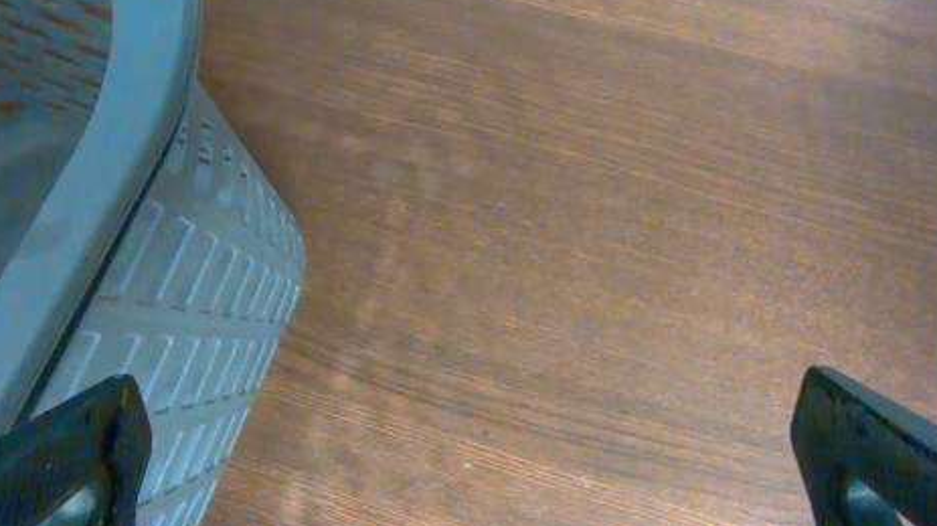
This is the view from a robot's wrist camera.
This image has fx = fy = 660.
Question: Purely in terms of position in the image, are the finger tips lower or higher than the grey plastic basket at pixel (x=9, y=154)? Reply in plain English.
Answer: In the image, the finger tips appear lower than the grey plastic basket at pixel (x=9, y=154).

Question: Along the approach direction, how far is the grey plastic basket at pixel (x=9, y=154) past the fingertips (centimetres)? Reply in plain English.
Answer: Moving straight along its axis, the tool tip reaches the level of the grey plastic basket at pixel (x=9, y=154) after 30.1 cm.

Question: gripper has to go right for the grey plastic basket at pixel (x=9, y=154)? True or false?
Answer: False.

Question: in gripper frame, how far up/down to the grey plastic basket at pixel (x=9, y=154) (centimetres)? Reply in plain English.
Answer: The TCP, moving up or down in the end effector's frame to center on the grey plastic basket at pixel (x=9, y=154), needs to go 9.6 cm down.

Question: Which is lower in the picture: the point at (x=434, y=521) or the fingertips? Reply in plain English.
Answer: In the picture, the point at (x=434, y=521) appears lower than the fingertips.

